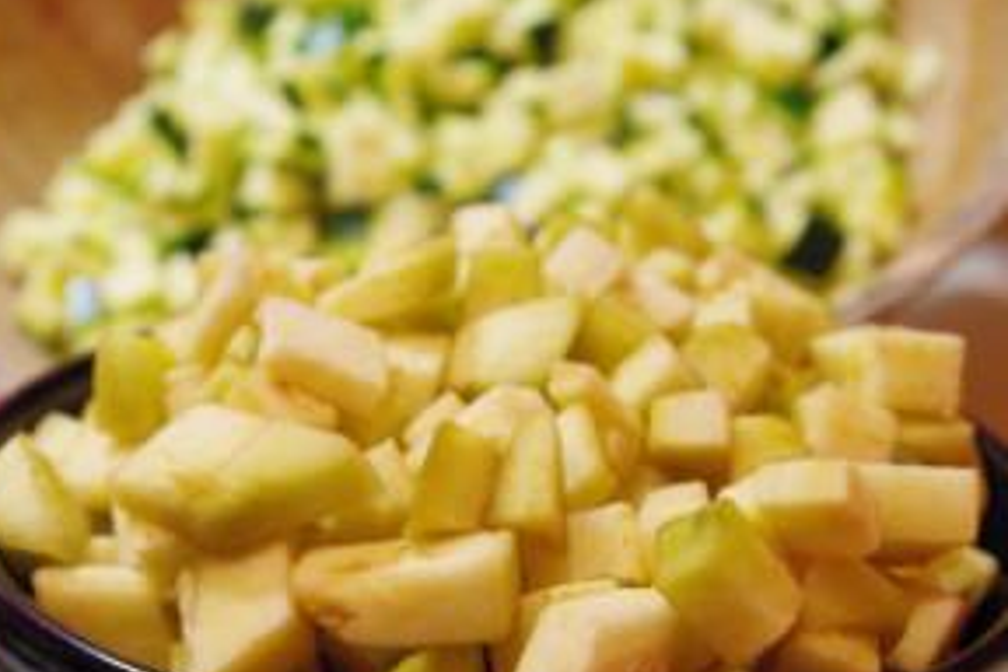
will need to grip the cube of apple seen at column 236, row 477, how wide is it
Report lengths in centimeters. About 1.9 centimeters.
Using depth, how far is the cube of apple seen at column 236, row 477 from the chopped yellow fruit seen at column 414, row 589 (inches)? Best guess: 1.2 inches.
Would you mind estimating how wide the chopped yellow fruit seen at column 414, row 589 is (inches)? 0.5 inches
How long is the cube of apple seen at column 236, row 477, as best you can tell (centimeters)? About 3.4 centimeters, I think.
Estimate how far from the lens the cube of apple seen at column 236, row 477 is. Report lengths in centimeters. It's about 41.9 centimeters away.
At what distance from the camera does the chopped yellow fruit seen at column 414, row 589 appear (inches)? 16.1 inches or so.
